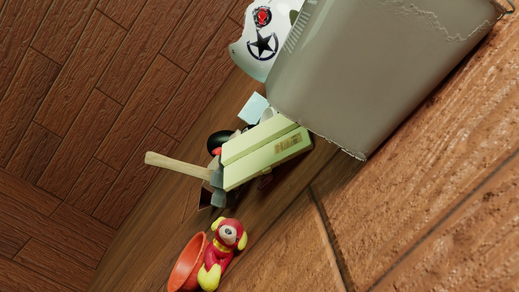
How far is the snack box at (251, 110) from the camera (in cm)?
96.6
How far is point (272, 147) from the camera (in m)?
0.70
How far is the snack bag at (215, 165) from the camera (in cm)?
93.5
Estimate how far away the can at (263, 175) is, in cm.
78.6
